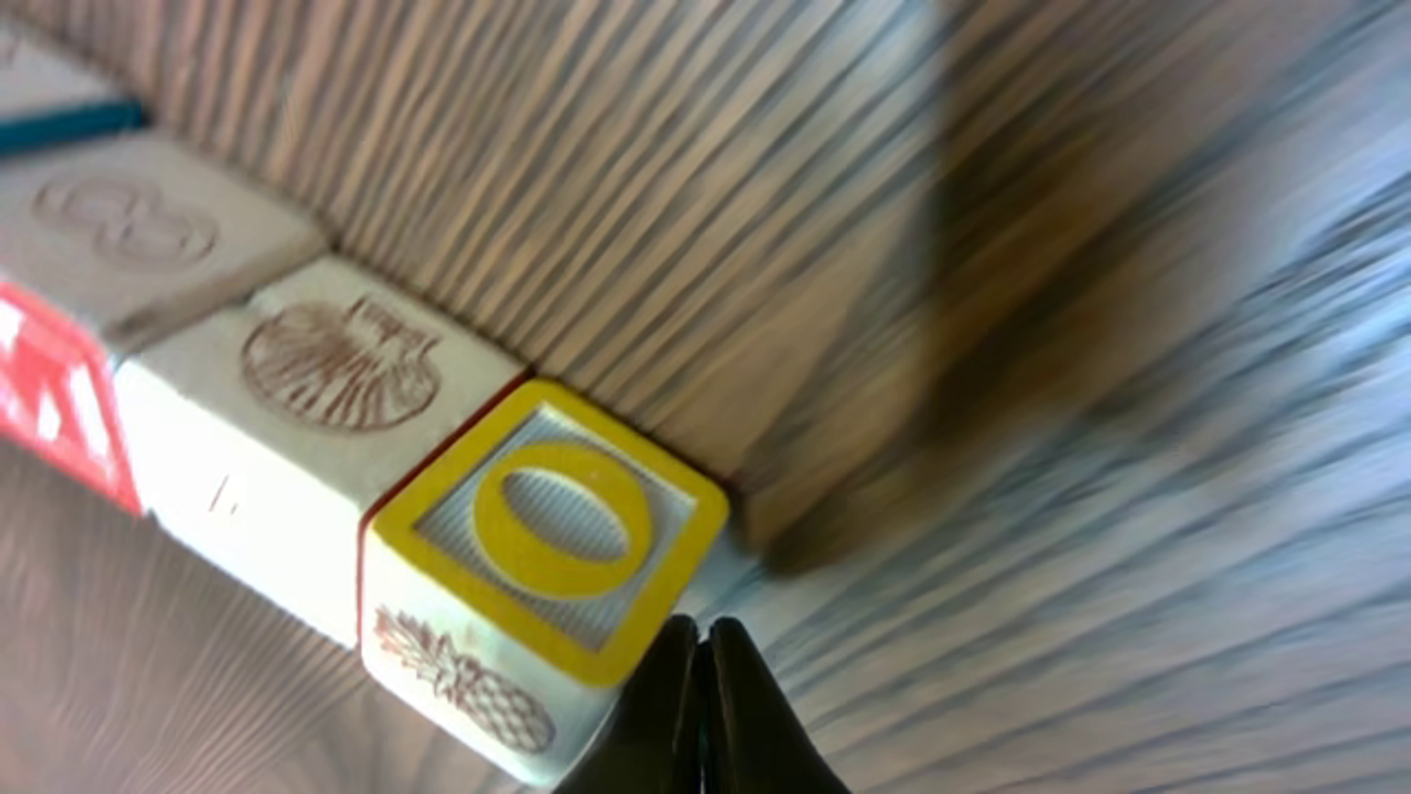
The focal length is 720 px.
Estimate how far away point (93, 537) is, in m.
0.187
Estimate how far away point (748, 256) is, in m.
0.074
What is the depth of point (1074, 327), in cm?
6.5
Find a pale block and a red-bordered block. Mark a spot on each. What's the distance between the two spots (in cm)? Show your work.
Pale block: at (292, 404), depth ≈ 7.9 cm
Red-bordered block: at (56, 384), depth ≈ 7.9 cm
Difference across the image ≈ 2.7 cm
Depth difference = 7.9 - 7.9 = 0.0 cm
Straight-line distance = √(difference across the image² + depth difference²) = √(2.7² + 0.0²) = 2.7 cm
